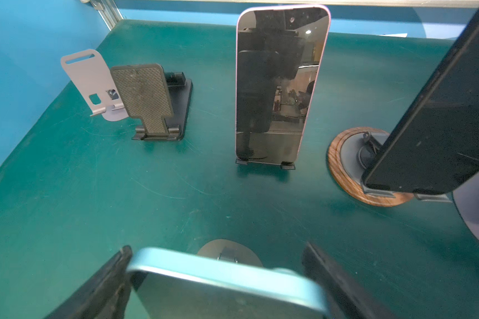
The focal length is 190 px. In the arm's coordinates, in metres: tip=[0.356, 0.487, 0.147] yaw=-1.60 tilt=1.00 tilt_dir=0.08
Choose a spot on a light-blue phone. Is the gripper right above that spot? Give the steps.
Light-blue phone: pixel (221, 291)
Where the gripper would land: (212, 254)
Error right in the image ≈ 0.008 m
Error up in the image ≈ -0.011 m
Image right, in the arm's axes = (cos(yaw), sin(yaw)) = (cos(-1.60), sin(-1.60)) = (-0.029, -1.000)
Image up, in the arm's axes = (-sin(yaw), cos(yaw)) = (1.000, -0.029)
Move = error right × image right + error up × image up = 0.008 × (-0.029, -1.000) + (-0.011) × (1.000, -0.029) = (-0.011, -0.008) m
Goal = tip + move = (0.356, 0.487) + (-0.011, -0.008) = (0.345, 0.479) m
Distance to move = √((-0.011)² + (-0.008)²) = 0.014 m
Lined up (within 0.02 m)? 0.014 < 0.02, so yes
